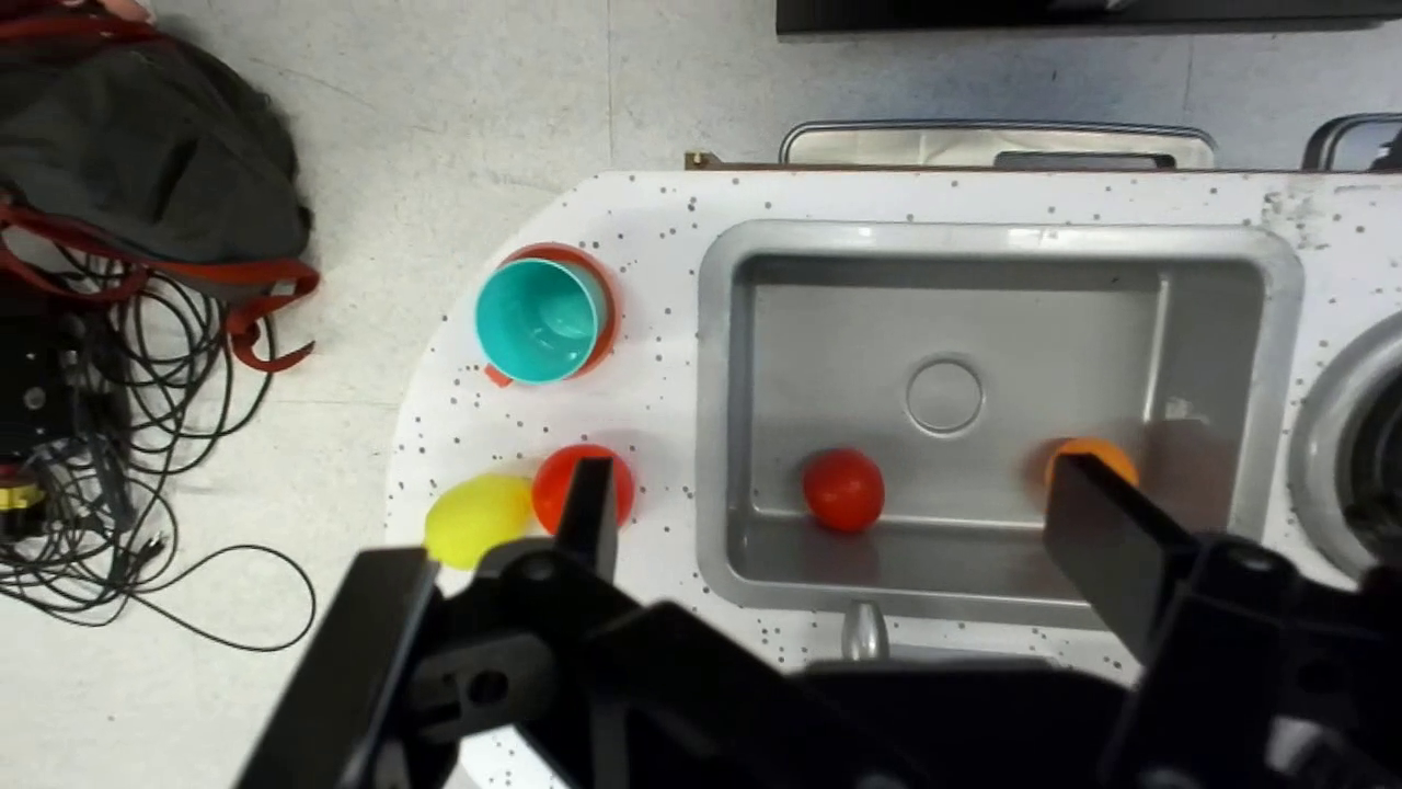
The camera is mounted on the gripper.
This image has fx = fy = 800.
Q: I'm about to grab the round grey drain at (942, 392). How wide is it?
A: 39mm
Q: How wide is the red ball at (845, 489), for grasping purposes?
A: 41mm
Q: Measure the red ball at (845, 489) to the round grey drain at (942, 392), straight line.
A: 76mm
